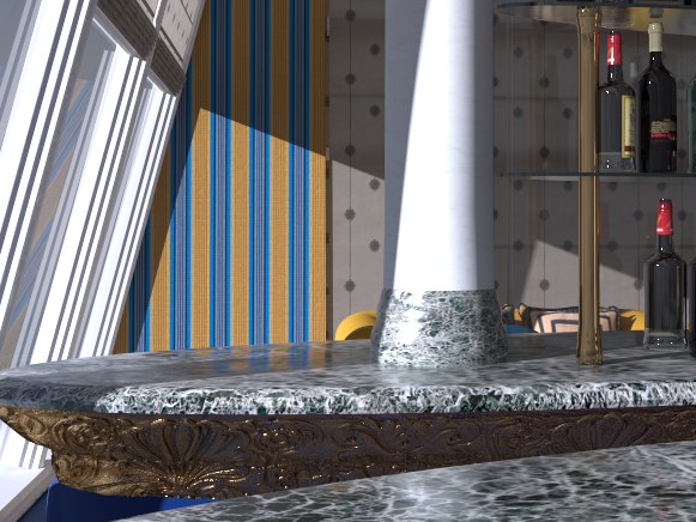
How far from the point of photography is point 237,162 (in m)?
7.00

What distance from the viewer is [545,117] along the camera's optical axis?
5.74ft

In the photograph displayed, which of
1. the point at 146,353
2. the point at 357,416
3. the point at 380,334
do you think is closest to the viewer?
the point at 357,416

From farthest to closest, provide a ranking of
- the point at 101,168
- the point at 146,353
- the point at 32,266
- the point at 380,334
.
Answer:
the point at 32,266 > the point at 101,168 > the point at 146,353 > the point at 380,334

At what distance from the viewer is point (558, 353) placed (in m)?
1.81

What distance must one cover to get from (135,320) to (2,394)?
5554mm

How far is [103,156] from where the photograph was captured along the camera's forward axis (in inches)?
214

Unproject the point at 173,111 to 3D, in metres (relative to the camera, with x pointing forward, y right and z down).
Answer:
(6.90, -1.12, -0.96)

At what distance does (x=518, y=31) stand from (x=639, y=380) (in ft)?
2.02

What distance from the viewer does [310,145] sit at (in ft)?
23.0

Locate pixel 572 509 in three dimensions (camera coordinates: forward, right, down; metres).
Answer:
(0.79, 0.17, 0.19)

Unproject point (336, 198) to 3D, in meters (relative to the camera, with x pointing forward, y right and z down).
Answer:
(7.07, -0.08, -0.42)

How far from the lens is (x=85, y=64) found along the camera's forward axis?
24.7 m

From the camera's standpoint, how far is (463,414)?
143cm

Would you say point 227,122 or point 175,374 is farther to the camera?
point 227,122

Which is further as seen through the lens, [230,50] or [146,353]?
[230,50]

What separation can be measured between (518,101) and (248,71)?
5.42m

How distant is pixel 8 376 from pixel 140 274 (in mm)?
5473

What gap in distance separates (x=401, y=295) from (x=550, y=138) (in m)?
0.37

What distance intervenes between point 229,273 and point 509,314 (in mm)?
5373

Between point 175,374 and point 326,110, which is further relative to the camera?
point 326,110

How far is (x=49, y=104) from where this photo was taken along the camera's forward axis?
3946mm

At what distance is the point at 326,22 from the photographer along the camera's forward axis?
712 cm
